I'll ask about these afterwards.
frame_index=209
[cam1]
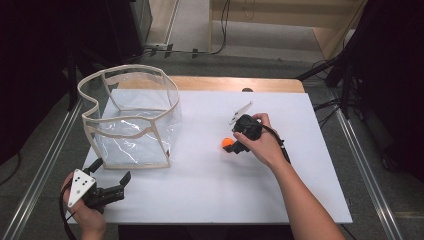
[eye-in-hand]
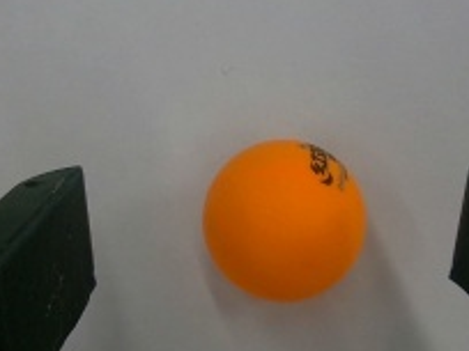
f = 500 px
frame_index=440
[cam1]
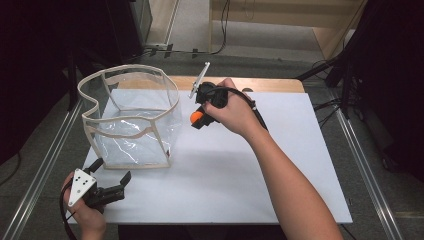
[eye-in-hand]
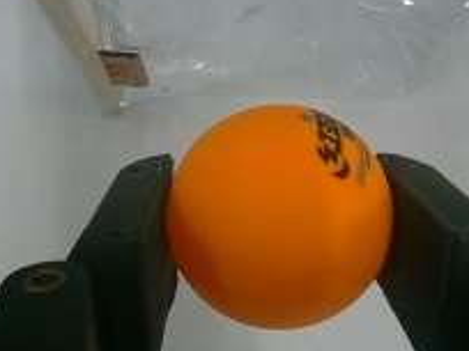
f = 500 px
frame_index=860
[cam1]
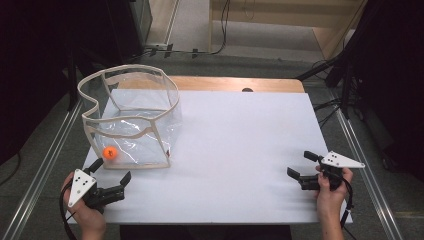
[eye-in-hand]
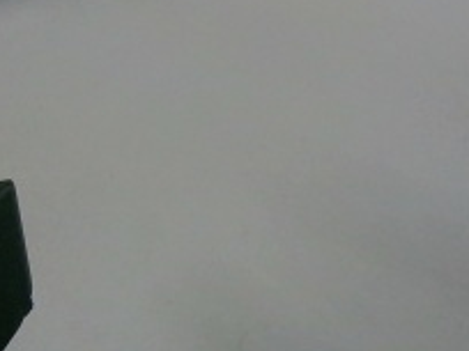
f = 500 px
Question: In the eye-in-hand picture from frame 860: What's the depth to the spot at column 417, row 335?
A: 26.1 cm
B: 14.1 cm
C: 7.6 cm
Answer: B

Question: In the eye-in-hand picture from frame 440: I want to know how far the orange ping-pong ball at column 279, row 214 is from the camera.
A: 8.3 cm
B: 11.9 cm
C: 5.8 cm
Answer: A

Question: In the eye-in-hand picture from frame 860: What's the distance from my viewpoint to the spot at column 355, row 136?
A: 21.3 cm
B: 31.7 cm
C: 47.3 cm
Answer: A

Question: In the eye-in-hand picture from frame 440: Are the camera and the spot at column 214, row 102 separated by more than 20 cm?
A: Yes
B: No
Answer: A

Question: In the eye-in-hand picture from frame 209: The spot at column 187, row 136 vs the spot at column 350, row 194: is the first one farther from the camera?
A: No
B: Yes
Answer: B

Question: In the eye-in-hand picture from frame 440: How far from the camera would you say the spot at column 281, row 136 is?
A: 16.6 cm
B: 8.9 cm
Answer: B

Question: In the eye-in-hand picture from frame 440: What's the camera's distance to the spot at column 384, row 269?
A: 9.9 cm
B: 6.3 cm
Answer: A

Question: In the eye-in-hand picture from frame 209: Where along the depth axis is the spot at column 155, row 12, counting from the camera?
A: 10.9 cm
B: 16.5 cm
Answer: B

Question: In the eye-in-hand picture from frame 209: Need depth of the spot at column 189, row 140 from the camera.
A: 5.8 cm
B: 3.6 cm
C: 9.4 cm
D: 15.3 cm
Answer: D

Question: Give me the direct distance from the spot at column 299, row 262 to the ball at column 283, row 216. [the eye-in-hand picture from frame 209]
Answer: 1.1 cm.

